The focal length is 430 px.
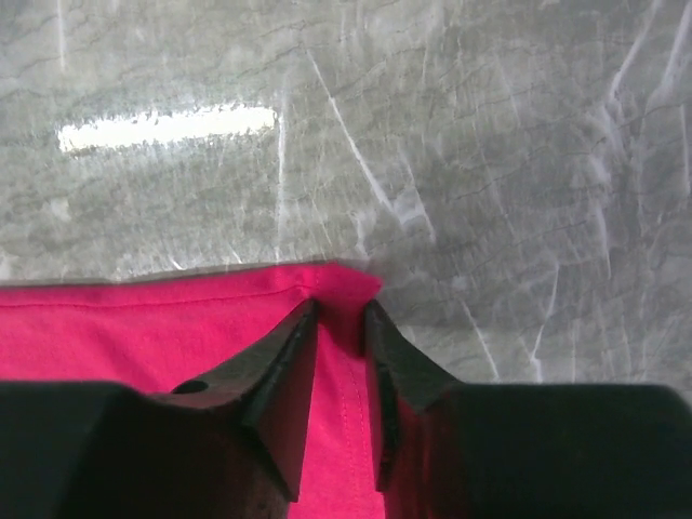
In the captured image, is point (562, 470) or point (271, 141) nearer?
point (562, 470)

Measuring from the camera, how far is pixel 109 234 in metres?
0.149

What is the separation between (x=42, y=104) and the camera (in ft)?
0.438

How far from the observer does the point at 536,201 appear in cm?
13.1

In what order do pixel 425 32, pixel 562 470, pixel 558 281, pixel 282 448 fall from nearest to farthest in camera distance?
pixel 562 470 < pixel 282 448 < pixel 425 32 < pixel 558 281

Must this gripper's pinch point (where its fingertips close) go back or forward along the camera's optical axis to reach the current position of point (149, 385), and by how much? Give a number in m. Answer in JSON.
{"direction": "forward", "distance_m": 0.020}

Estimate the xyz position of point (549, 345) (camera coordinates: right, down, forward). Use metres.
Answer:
(0.069, 0.031, 0.150)

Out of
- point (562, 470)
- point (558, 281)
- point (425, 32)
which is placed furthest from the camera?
point (558, 281)

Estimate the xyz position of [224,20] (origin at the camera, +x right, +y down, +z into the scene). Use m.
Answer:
(-0.037, -0.068, 0.120)

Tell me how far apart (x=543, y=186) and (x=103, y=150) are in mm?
141

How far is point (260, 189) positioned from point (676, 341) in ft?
0.494

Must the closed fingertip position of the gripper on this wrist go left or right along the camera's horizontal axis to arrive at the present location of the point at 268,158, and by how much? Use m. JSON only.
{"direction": "left", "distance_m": 0.022}

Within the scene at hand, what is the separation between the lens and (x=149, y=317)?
6.19 inches

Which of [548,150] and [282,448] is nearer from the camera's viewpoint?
[282,448]

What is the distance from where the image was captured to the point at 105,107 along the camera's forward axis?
5.20 inches

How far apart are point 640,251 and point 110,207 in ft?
0.577

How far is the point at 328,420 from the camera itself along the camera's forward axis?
0.166 meters

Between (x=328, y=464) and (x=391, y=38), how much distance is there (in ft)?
0.519

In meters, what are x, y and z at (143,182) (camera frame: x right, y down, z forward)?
(-0.070, -0.025, 0.140)

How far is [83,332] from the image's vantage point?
0.163 meters

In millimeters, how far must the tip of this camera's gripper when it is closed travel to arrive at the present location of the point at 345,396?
37

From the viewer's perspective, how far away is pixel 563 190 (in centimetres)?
12.9

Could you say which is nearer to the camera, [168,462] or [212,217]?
[168,462]

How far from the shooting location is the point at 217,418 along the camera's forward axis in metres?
0.050

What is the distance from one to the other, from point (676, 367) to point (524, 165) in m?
0.093

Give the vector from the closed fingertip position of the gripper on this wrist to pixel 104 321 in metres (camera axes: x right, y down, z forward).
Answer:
(-0.090, 0.006, 0.011)

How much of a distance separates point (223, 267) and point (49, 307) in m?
0.072
